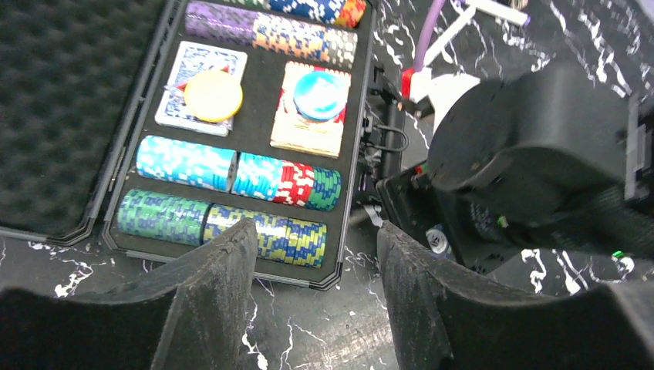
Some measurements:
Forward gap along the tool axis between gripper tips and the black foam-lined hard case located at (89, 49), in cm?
21.1

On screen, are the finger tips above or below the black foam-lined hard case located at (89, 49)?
below

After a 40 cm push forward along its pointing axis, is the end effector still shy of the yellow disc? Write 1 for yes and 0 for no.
0

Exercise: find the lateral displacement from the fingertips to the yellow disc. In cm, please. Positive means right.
-9.5

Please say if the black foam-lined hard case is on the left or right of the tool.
left

